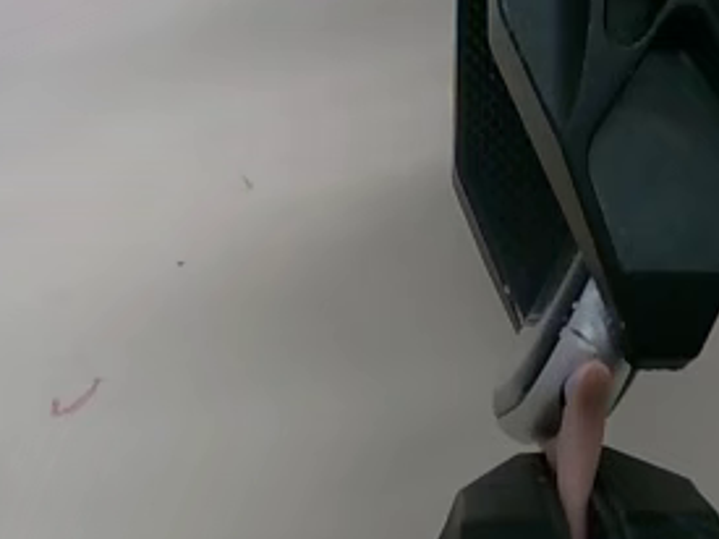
Give the depth of pixel [508, 270] relative to the camera.
1. 12.3 centimeters 2. 25.9 centimeters
1
From this vantage point, how far off is the pink strap at [584, 446]?
1. 8.1 centimeters 2. 17.5 centimeters 3. 3.8 centimeters 4. 1.7 centimeters
1
What's the difference between how far pixel [84, 359] is and how far pixel [652, 111] is from the camera?
1. 13.5 centimeters 2. 55.4 centimeters 3. 27.4 centimeters 4. 6.7 centimeters
1
Say how far pixel [581, 472] is from the pink strap at [584, 446]. Measure in cm.
0.2 centimeters
From this vantage point, how far off is pixel [581, 472]?
1. 16.6 centimeters 2. 8.0 centimeters
2
What is the distance between the camera and pixel [662, 228]?
1. 4.5 centimeters 2. 8.3 centimeters
2
In this image, is pixel [594, 30] over 20 centimeters away from the camera?
1. No 2. Yes
1
